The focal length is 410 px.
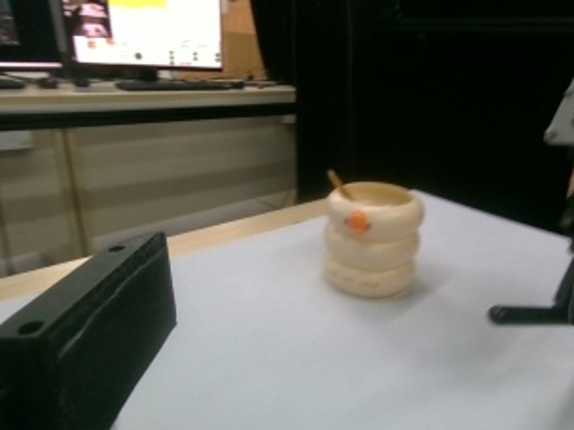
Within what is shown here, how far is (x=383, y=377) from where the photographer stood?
0.311 m

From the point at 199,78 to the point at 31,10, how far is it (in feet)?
2.151

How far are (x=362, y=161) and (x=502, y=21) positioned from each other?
0.702m

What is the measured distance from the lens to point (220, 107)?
129.0cm

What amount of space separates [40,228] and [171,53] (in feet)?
2.837

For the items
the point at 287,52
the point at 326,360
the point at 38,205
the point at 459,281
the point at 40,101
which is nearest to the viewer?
the point at 326,360

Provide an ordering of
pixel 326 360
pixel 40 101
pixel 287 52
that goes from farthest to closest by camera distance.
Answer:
pixel 287 52
pixel 40 101
pixel 326 360

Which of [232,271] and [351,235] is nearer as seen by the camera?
[351,235]

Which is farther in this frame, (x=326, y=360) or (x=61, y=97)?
(x=61, y=97)

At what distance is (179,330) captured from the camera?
36.8 centimetres

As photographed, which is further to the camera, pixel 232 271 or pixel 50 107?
pixel 50 107

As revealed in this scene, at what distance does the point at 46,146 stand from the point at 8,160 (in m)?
0.107

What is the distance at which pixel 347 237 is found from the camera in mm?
402

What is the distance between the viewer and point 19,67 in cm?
154.9

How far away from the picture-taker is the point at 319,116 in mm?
1528

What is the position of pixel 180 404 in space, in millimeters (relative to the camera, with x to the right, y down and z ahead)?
(-72, 131, 290)

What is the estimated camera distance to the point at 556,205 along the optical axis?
3.199 feet

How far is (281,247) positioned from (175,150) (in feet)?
4.012

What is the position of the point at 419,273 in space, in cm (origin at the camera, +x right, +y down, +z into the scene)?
(15.4, 6.8, 46.3)

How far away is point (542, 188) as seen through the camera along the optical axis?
999 mm

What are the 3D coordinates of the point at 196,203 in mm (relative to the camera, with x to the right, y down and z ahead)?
(-370, -46, 1753)

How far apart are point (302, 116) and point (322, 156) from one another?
0.612 feet

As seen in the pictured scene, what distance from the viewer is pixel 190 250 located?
0.552m
